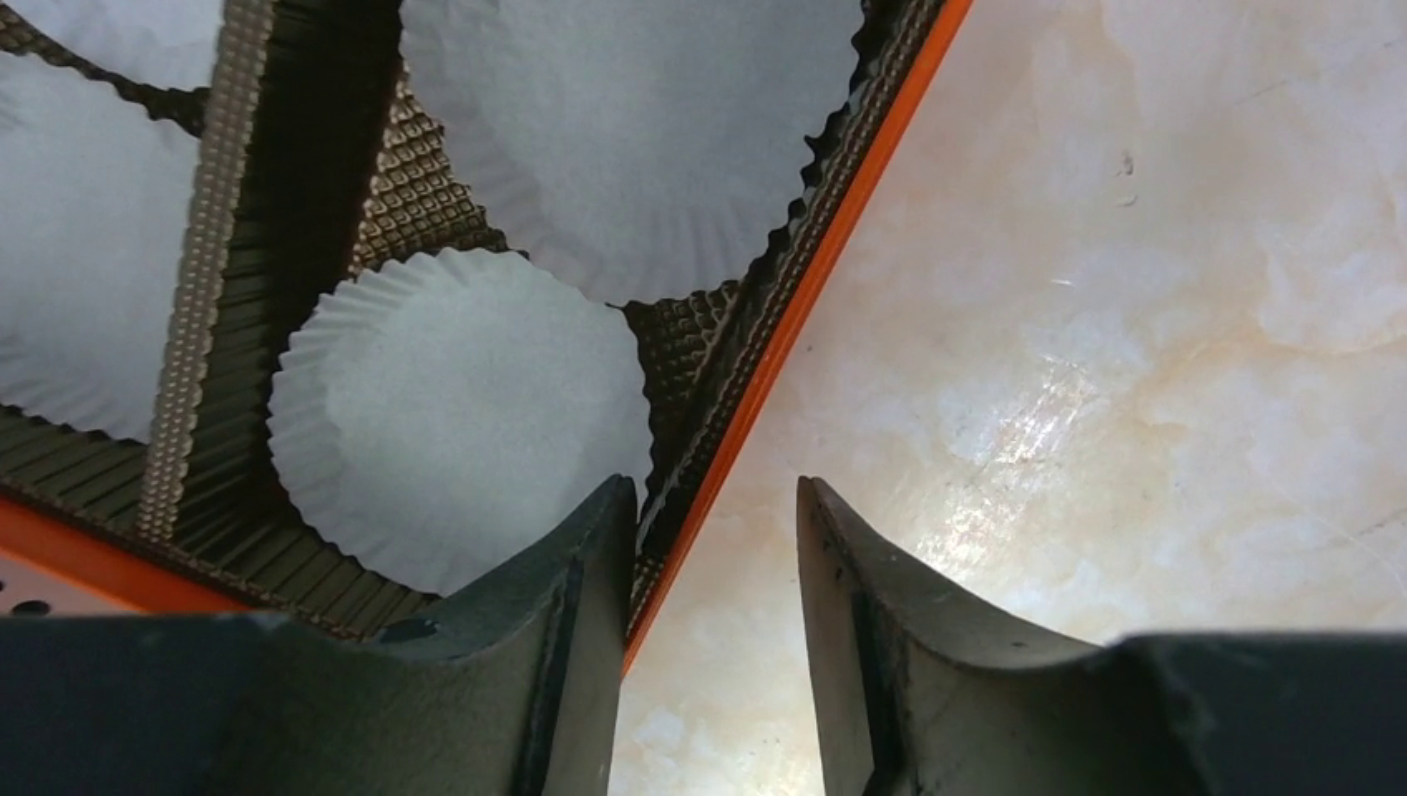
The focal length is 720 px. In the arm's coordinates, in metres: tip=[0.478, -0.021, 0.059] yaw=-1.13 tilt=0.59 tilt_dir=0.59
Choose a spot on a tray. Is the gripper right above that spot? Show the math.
Tray: at (163, 523)
Spot straight below the gripper: (715, 489)
Error right in the image ≈ -0.122 m
Error up in the image ≈ -0.010 m
Image right, in the arm's axes = (cos(yaw), sin(yaw)) = (cos(-1.13), sin(-1.13)) = (0.427, -0.904)
Image up, in the arm's axes = (-sin(yaw), cos(yaw)) = (0.904, 0.427)
Move = error right · image right + error up · image up = -0.122 · (0.427, -0.904) + (-0.010) · (0.904, 0.427) = (-0.061, 0.106) m
Goal = tip + move = (0.478, -0.021) + (-0.061, 0.106) = (0.417, 0.085) m
Distance to move = √((-0.061)² + 0.106²) = 0.122 m
Lined up (within 0.02 m)? 0.122 ≥ 0.02, so no
